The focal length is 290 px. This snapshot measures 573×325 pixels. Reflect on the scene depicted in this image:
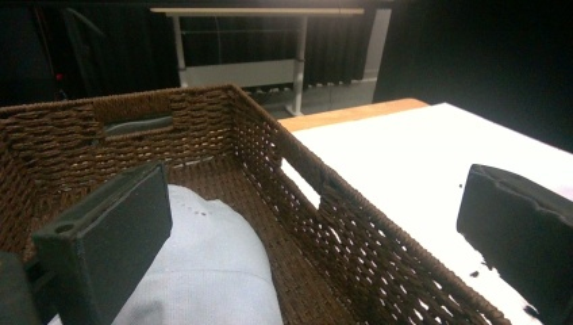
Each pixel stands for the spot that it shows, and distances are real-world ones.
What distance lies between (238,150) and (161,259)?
25.7cm

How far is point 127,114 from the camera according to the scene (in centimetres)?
35.5

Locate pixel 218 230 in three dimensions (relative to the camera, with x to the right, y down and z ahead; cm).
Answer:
(-5.4, 5.3, 23.0)

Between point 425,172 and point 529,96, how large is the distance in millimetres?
710

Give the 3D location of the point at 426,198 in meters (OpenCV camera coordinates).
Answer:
(0.194, 0.049, 0.406)

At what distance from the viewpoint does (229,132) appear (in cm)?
43.6

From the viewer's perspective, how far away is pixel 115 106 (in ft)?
1.133

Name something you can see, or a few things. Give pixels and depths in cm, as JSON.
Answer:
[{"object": "cloth", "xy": [210, 271], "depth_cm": 20.1}]

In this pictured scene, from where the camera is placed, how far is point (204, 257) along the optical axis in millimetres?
208

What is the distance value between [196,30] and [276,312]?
6.167 ft

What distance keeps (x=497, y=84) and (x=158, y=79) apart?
6.307 feet

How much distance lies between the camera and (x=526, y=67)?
2.913ft

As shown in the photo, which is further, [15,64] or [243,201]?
[15,64]

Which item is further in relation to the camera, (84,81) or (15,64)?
(84,81)

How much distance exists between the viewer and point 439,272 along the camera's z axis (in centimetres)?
16.1

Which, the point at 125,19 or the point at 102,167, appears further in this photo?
the point at 125,19

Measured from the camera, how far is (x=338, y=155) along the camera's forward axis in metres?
0.493

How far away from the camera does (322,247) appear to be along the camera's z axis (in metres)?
0.278
